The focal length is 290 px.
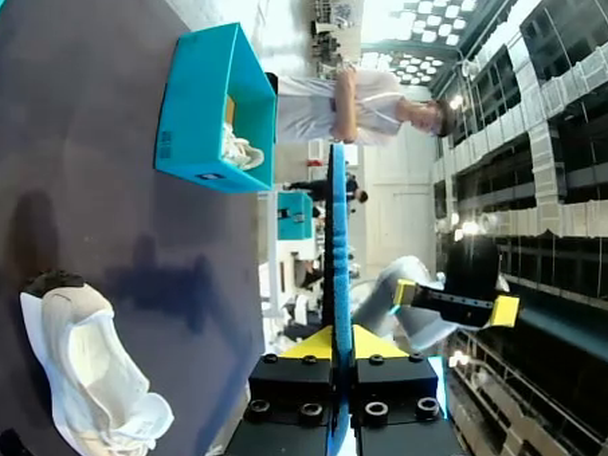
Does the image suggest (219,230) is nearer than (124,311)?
No

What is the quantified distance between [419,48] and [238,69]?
776.8 centimetres

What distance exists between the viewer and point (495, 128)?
461.9 cm

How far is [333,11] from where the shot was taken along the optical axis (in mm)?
5628

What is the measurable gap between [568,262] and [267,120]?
196.08 inches

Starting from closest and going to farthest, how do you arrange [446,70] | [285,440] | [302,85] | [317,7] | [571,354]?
1. [285,440]
2. [302,85]
3. [571,354]
4. [317,7]
5. [446,70]

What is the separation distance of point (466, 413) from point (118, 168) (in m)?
7.468

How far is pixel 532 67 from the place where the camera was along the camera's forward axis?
3.170 metres

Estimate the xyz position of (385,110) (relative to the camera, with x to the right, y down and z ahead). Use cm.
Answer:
(41.2, -61.3, 134.2)

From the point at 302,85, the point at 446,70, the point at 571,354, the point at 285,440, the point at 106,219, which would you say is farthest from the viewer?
the point at 446,70

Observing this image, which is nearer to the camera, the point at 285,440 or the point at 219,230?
the point at 285,440

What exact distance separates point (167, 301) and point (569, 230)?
480.9 cm

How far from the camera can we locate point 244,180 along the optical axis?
611mm

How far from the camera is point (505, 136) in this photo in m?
4.327

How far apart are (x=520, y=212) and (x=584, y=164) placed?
5.759 feet

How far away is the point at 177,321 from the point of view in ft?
1.721

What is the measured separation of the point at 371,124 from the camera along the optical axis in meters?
1.382

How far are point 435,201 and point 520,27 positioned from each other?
4.952 m

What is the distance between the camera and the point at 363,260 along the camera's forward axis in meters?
7.212

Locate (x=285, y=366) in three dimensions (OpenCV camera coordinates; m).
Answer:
(-0.008, 0.046, 0.087)

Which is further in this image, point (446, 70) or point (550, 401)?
point (446, 70)

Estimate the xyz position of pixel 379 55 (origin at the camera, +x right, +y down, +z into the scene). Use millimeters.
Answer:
(1897, -4720, 6524)

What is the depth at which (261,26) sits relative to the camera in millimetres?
3206
